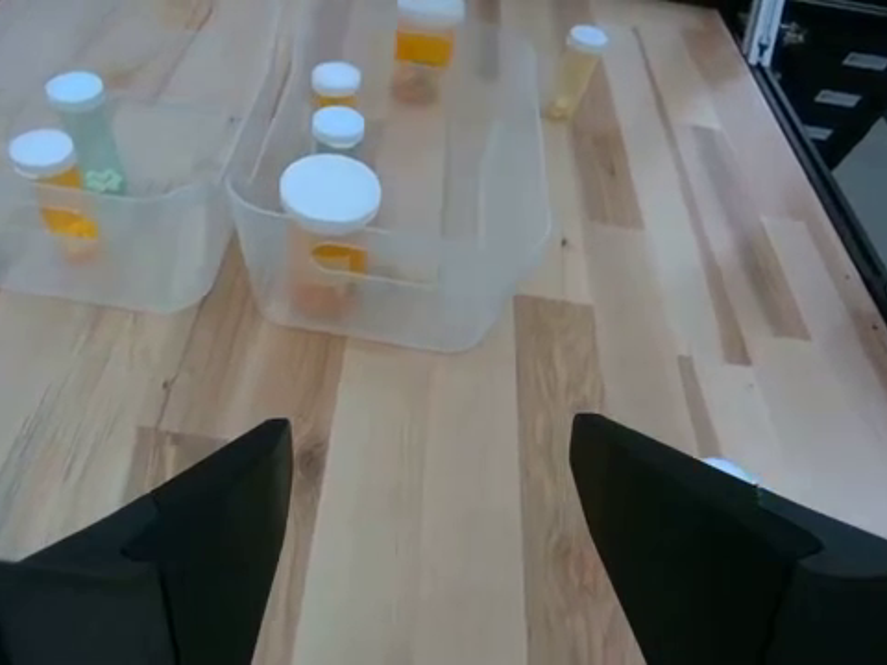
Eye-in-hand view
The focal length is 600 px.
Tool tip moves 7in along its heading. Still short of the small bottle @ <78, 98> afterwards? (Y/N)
Y
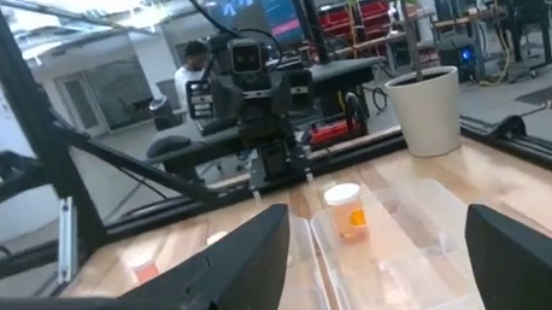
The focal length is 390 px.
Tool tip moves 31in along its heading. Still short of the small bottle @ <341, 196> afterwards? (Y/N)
N
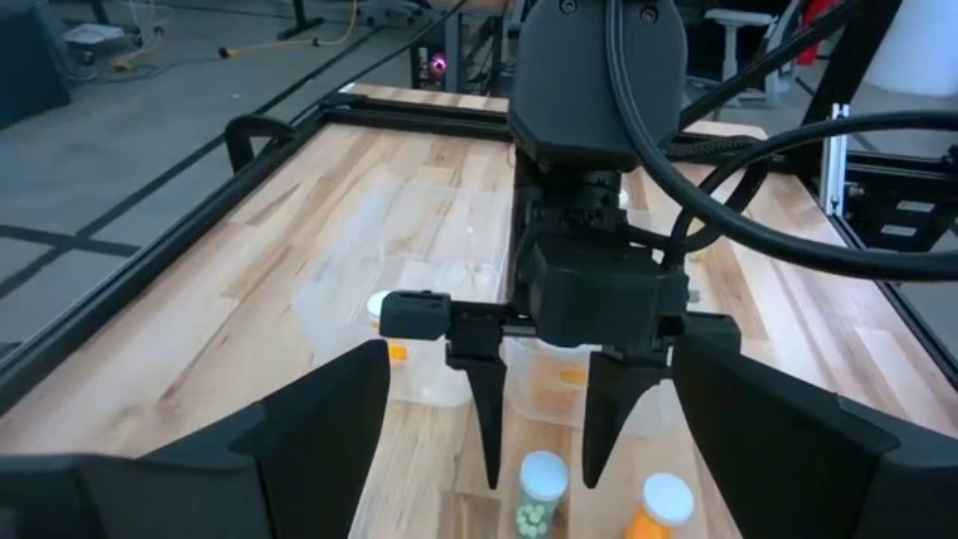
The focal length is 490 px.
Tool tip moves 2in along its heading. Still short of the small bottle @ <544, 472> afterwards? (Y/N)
Y
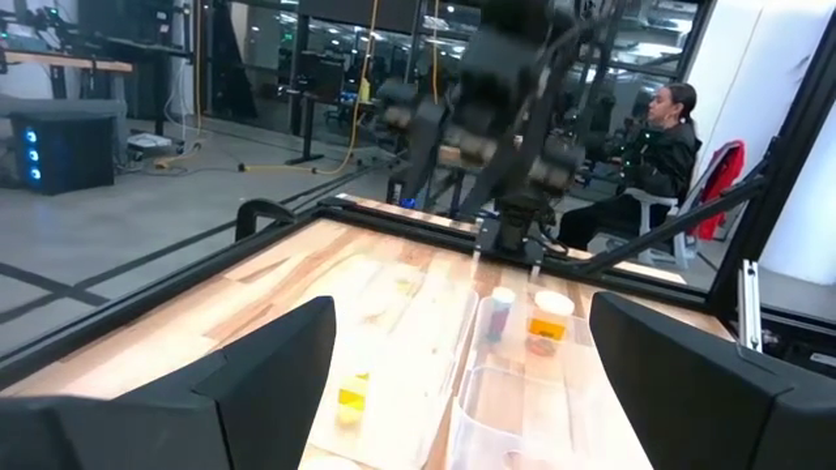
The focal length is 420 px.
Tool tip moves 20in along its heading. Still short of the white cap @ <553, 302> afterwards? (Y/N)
N
